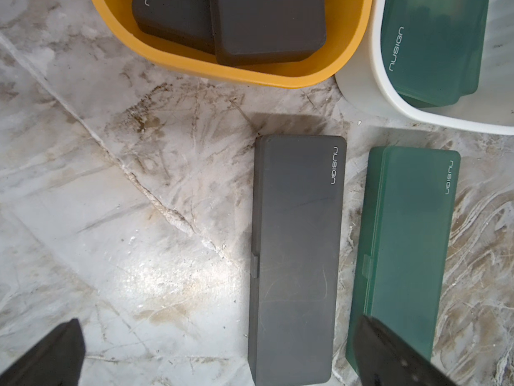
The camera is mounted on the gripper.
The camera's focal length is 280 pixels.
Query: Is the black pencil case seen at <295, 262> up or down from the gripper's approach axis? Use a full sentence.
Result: To aim directly at the black pencil case seen at <295, 262>, the end effector must shift, in its own frame, down.
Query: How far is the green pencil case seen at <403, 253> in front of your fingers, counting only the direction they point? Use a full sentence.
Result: Along where the gripper points, the separation between its tips and the green pencil case seen at <403, 253> is 5 inches.
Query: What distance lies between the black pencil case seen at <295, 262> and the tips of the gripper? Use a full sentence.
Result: The gap from the gripper tips to the black pencil case seen at <295, 262> is around 5 inches.
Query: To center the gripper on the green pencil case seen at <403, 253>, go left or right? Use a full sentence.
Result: In this image, the green pencil case seen at <403, 253> sits on the gripper's right.
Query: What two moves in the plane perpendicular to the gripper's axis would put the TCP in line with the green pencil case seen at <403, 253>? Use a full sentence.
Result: To line the gripper up with the green pencil case seen at <403, 253> in its own frame, it should move 6 inches right and 3 inches down.
